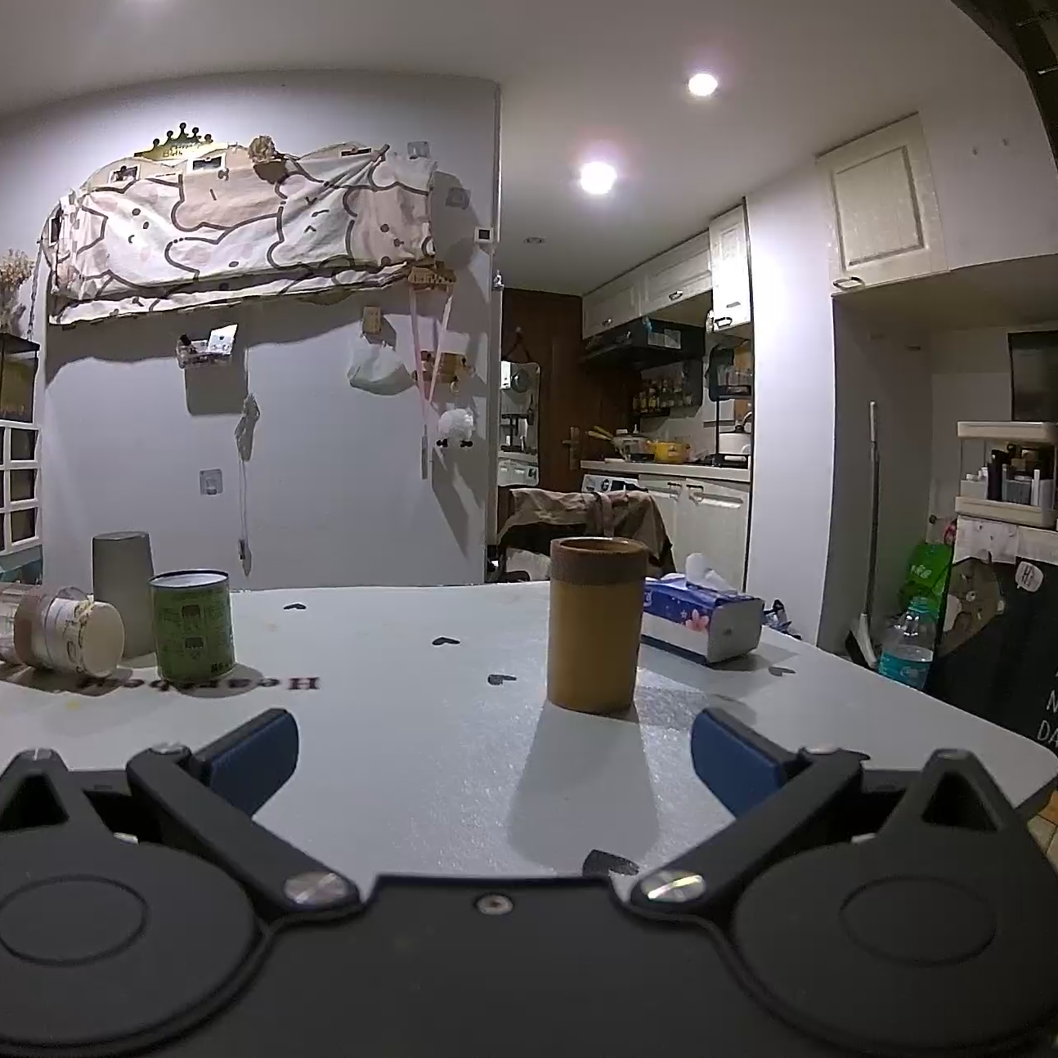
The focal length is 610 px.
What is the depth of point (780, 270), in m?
1.774
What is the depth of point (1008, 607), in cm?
113.1
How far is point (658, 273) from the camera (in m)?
2.683
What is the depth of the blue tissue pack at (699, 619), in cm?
56.6
